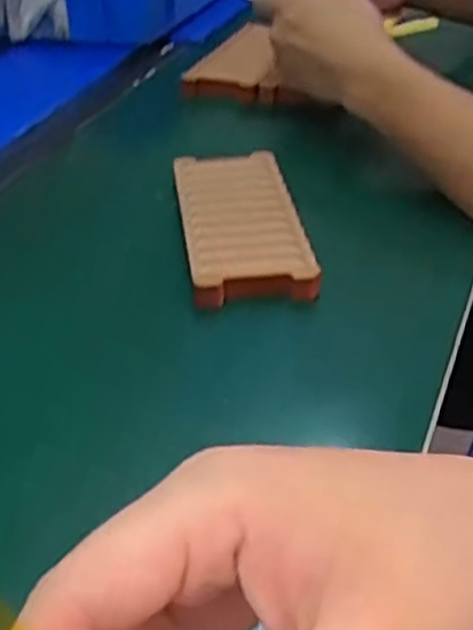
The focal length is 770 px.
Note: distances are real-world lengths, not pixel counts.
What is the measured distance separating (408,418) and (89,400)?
0.258 m

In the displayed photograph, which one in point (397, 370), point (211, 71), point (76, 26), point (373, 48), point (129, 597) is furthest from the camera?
point (76, 26)

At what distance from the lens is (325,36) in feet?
1.934

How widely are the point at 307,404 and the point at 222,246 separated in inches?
8.20

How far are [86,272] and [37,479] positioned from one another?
176mm

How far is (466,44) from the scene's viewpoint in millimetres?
882

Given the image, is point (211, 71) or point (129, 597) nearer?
point (129, 597)

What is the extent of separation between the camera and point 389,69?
54.9 centimetres

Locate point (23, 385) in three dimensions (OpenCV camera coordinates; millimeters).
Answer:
(-167, 55, 597)

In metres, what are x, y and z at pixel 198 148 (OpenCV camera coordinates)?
(-0.035, -0.144, 0.712)

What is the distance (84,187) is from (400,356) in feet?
0.902

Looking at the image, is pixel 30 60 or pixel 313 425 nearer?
pixel 313 425

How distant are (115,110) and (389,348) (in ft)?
1.017

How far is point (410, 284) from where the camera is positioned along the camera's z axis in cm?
59.7

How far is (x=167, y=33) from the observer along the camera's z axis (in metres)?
0.849

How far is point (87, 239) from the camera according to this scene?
0.580 metres

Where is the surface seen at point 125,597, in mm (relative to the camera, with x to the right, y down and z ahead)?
(-21, 54, 141)

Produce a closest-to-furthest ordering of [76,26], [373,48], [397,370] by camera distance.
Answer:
[373,48]
[397,370]
[76,26]

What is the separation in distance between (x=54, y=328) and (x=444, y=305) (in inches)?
11.50

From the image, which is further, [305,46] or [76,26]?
[76,26]

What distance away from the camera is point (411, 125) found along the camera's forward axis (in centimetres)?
53.8

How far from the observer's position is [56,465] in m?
0.616

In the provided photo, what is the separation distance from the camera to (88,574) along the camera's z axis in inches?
5.57
